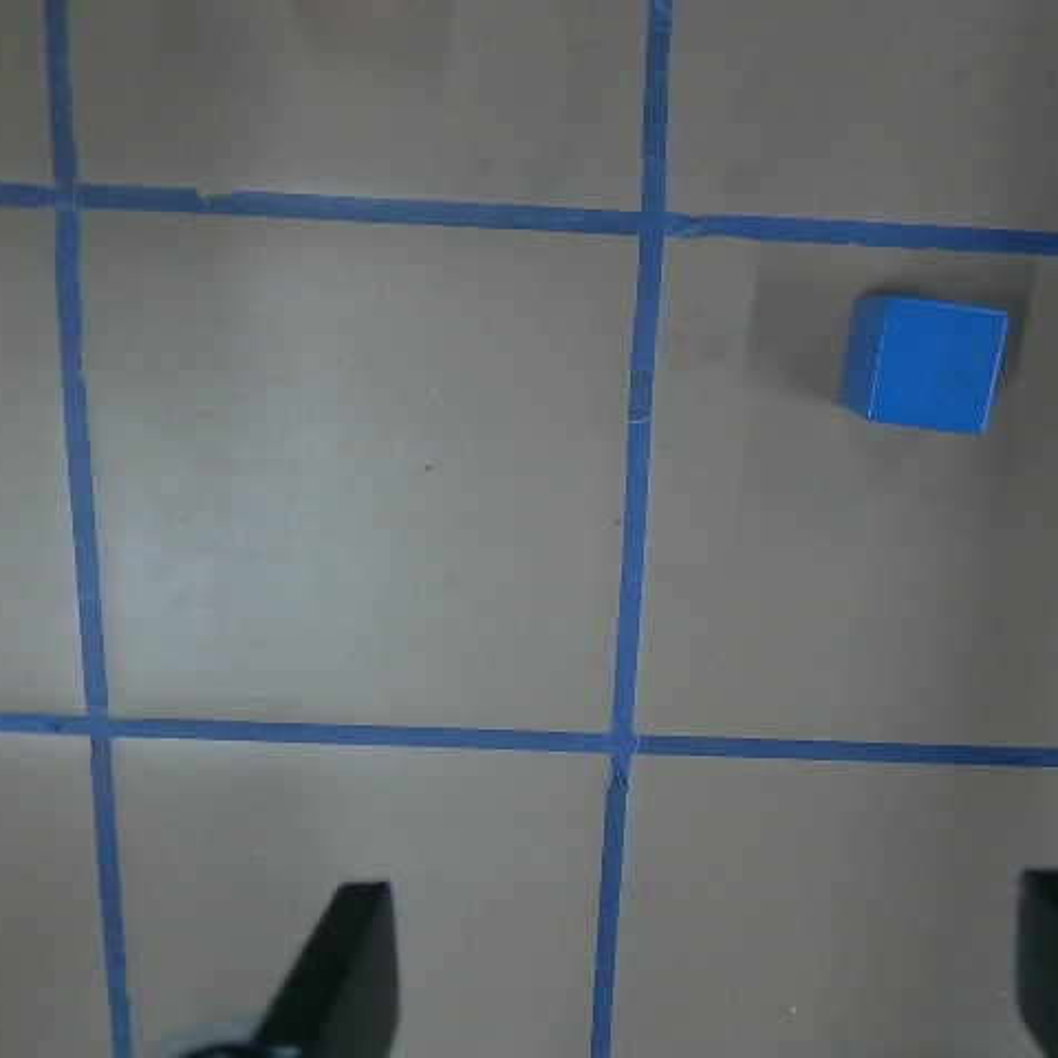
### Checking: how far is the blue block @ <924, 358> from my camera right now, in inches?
15.9 in

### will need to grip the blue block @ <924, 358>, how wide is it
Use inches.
2.4 in

